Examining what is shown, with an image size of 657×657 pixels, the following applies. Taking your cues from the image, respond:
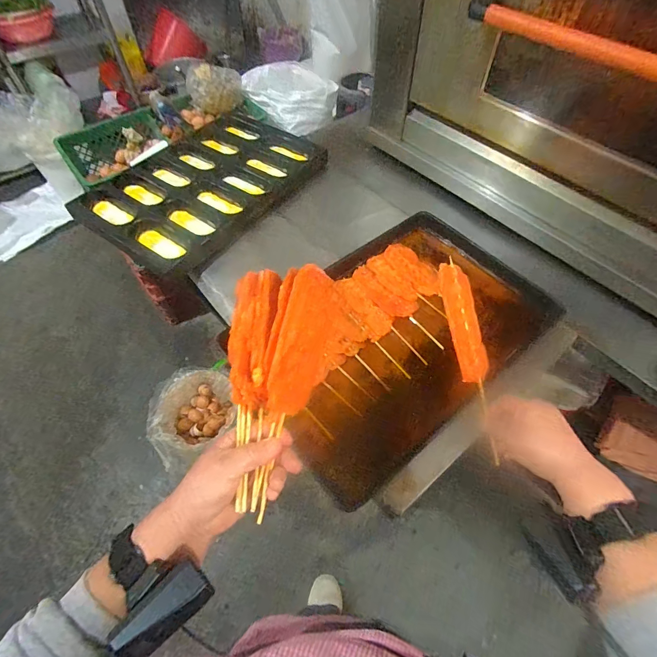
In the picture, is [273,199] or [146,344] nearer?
[273,199]

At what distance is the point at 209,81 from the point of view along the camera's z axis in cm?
131.7

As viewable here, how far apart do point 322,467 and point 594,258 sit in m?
0.830

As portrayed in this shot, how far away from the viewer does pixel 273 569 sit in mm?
1171

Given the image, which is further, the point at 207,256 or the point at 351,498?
the point at 207,256

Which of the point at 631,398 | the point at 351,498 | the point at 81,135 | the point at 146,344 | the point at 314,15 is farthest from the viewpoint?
the point at 314,15

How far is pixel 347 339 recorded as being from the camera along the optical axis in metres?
0.746

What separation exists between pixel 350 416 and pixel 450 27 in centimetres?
91.8

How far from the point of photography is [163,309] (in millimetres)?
1658

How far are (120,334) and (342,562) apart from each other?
1.360 metres

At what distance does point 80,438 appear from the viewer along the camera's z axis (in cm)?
150.1

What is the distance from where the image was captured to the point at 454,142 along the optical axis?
3.292 ft

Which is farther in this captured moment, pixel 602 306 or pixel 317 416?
pixel 602 306

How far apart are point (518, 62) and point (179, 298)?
1495mm

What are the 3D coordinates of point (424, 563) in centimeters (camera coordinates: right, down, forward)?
(31.5, 77.1, 119.0)

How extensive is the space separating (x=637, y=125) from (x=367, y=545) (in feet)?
4.381

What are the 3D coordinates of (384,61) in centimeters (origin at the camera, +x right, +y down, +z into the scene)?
(15.0, -72.0, 97.7)

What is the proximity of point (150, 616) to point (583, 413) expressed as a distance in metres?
1.403

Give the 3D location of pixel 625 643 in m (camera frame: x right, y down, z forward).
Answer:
(0.212, 0.225, 0.259)

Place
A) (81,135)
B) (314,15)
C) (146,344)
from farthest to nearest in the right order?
(314,15)
(146,344)
(81,135)

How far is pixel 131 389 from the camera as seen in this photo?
5.369ft

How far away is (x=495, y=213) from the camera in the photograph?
1.030 metres

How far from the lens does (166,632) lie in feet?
0.907
